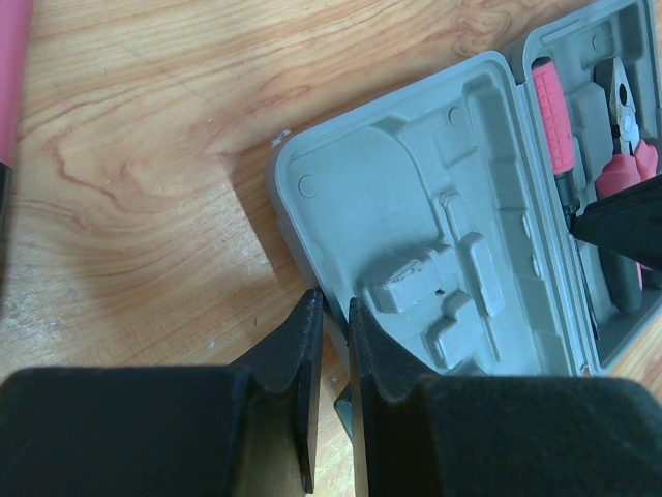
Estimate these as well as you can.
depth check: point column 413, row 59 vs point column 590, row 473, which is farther point column 413, row 59
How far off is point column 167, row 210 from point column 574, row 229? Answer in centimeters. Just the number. 20.3
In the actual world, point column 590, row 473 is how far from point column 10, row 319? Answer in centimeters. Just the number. 14.2
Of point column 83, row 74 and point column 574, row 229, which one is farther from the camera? point column 574, row 229
